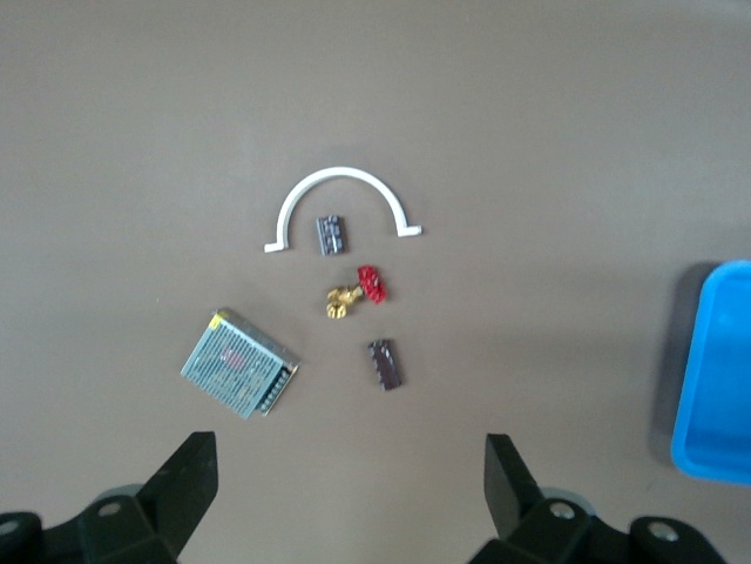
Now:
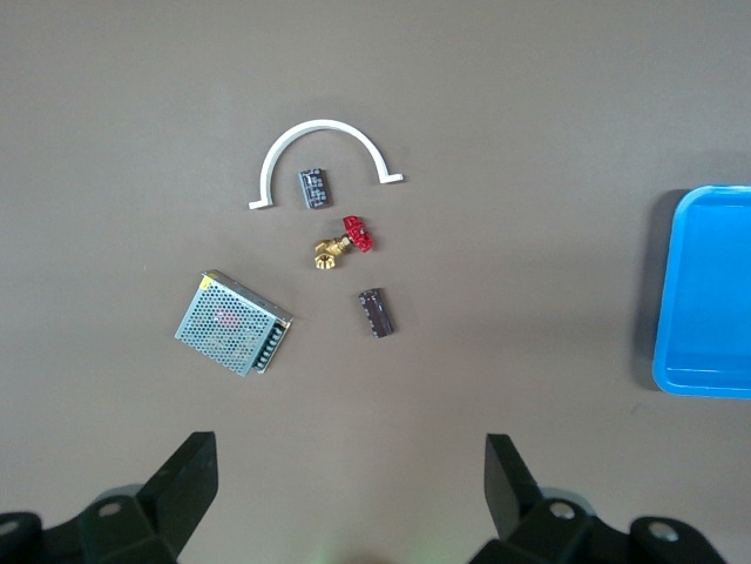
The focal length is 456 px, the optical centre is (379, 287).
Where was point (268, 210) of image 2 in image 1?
[283, 253]
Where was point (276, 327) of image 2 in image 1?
[282, 370]
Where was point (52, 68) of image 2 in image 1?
[86, 102]
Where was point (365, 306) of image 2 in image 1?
[374, 357]
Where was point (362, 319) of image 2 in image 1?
[370, 368]
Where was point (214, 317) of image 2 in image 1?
[221, 356]
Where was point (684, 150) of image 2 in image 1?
[716, 222]
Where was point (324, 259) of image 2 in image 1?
[336, 306]
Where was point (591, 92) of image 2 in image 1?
[621, 156]
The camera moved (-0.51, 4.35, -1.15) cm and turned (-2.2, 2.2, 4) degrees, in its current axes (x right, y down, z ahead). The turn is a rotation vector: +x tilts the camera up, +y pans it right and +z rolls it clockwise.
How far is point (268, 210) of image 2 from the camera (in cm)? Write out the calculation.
In image 1: (283, 253)
Lens distortion: small
With the camera's turn undone = (283, 253) rotated by (2.2, -2.2, -4) degrees = (261, 242)
Parallax in y = 242 - 210 = 32 px
Pixels from centre = 242 - 287 = -45 px
Depth = (focal length × move down - pixels from centre × move ahead) / parallax = (456 × 4.35 - (-45) × (-1.15)) / 32 = (1983.6 - 51.75) / 32 = 1931.85 / 32 = 60.4 cm
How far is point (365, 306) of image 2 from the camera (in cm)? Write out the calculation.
In image 1: (374, 357)
Lens distortion: small
With the camera's turn undone = (374, 357) rotated by (2.2, -2.2, -4) degrees = (361, 340)
Parallax in y = 340 - 306 = 34 px
Pixels from centre = 340 - 287 = 53 px
Depth = (focal length × move down - pixels from centre × move ahead) / parallax = (456 × 4.35 - 53 × (-1.15)) / 34 = (1983.6 - (-60.95)) / 34 = 2044.55 / 34 = 60.1 cm
